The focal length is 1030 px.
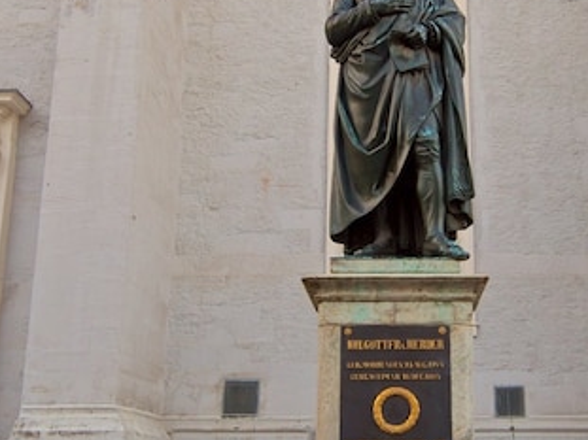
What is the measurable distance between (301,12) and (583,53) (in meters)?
3.72

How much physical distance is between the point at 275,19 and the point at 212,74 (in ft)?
3.61

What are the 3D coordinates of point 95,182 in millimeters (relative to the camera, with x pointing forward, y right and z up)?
(11016, -2050, 412)

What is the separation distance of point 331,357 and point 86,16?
6903mm

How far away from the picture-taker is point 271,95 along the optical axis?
1318 centimetres

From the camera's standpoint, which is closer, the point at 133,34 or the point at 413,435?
the point at 413,435

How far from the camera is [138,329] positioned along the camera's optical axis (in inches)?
441

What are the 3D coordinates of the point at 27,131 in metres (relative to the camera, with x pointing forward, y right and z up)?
(13.18, -3.29, 1.13)

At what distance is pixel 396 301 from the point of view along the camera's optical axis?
18.9ft

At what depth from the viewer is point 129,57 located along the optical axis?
1126 centimetres

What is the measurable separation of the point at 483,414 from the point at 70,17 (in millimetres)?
6461

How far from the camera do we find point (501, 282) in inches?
483

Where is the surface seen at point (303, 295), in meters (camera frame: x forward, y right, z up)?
(12.30, 0.14, -0.88)

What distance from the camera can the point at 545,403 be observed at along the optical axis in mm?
11869

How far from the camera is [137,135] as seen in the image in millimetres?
11188

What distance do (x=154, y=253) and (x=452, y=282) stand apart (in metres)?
6.54

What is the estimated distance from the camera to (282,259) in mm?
12649

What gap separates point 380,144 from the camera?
6222 millimetres

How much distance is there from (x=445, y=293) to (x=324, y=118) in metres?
7.46
